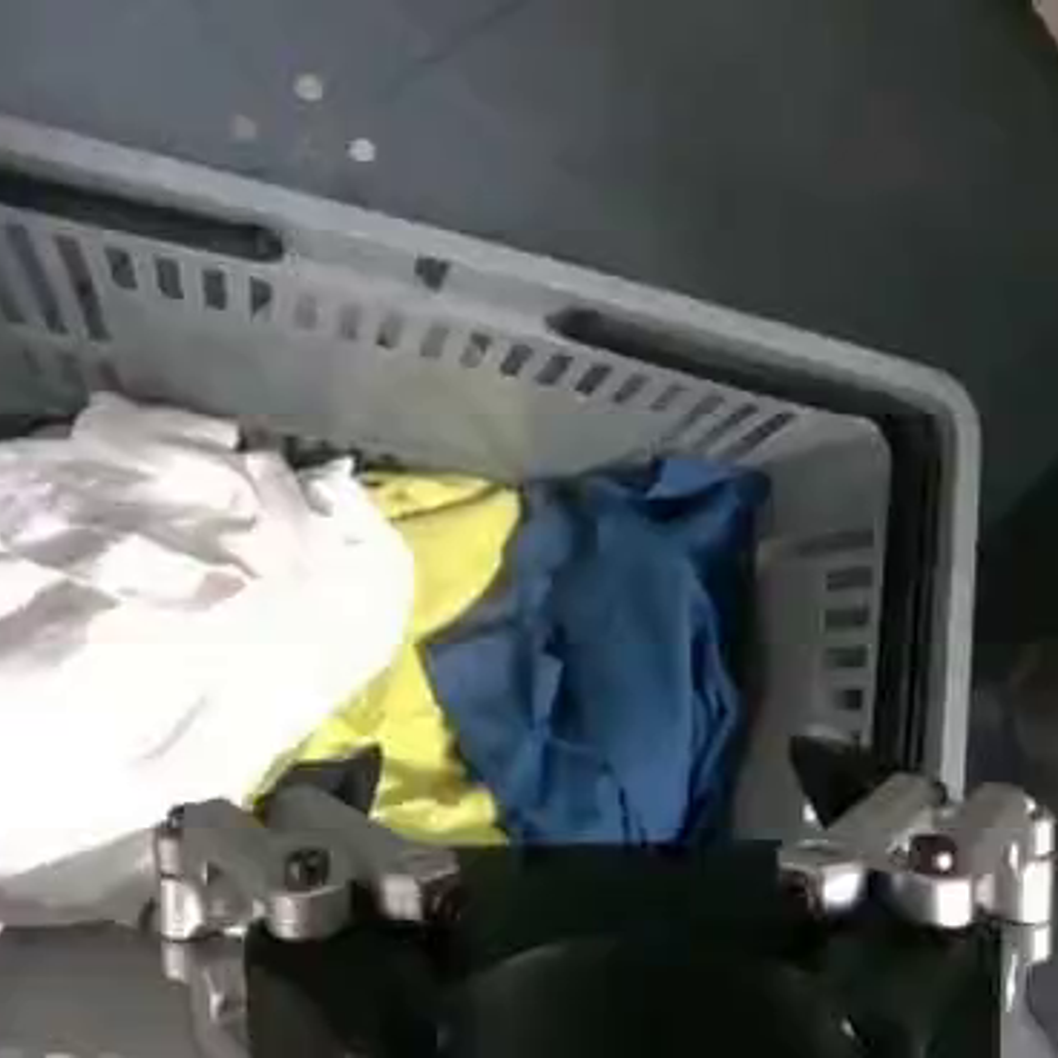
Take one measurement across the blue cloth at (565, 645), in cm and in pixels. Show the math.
Actual size ≈ 13.4 cm
Edges: (445, 633), (728, 663)
Size in pixels = √((728 - 445)² + (663 - 633)²) = 285 px
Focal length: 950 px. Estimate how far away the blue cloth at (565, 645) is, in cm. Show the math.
Distance from the camera = focal length · actual size / size in pixels = 950 · 13.4 / 285 = 44.7 cm
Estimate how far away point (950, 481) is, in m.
0.360
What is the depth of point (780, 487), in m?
0.429
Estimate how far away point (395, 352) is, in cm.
36.7
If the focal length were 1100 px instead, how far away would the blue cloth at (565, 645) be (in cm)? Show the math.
Distance from the camera = focal length · actual size / size in pixels = 1100 · 13.4 / 285 = 51.7 cm
